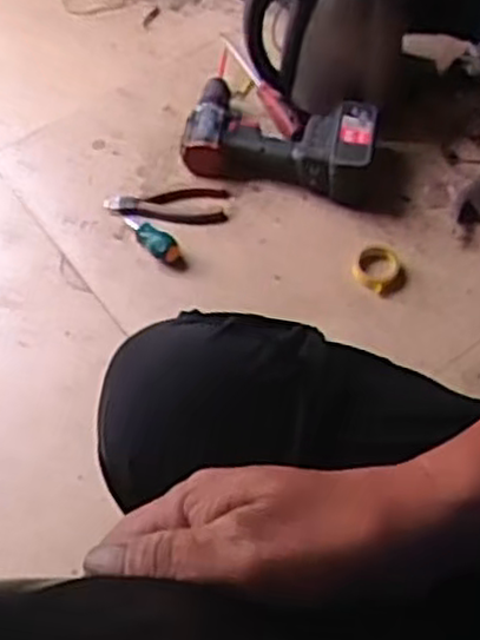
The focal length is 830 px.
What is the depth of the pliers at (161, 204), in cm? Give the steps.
Opposite edges: (106, 206), (225, 206)
Real size across the view: about 15.1 cm
Size in the image = 225 - 106 = 119 px
Distance from the camera = focal length * real size / size in the image = 830 * 15.1 / 119 = 105.3 cm
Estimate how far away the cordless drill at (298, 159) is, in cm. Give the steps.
Opposite edges: (185, 123), (376, 160)
Real size across the view: about 25.3 cm
Size in the image = sqrt((376 - 185)^2 + (160 - 123)^2) = 195 px
Distance from the camera = focal length * real size / size in the image = 830 * 25.3 / 195 = 107.7 cm
